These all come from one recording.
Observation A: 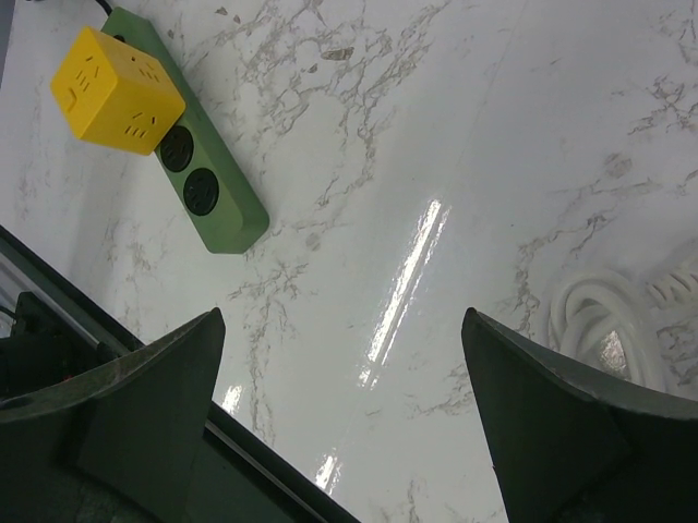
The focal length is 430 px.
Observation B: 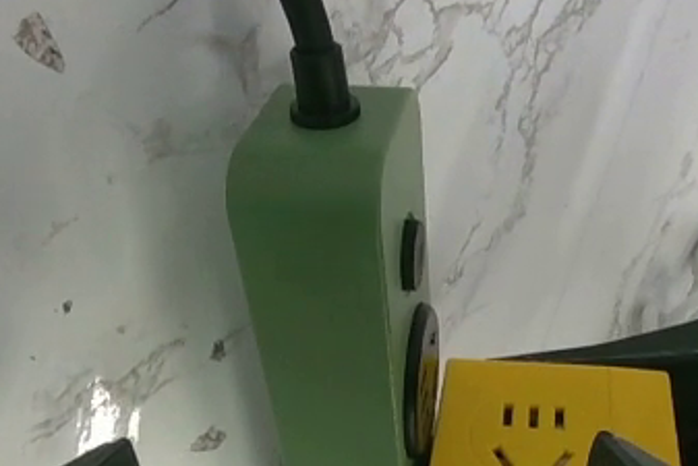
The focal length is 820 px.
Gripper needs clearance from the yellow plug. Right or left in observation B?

Left

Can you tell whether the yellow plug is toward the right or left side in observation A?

Left

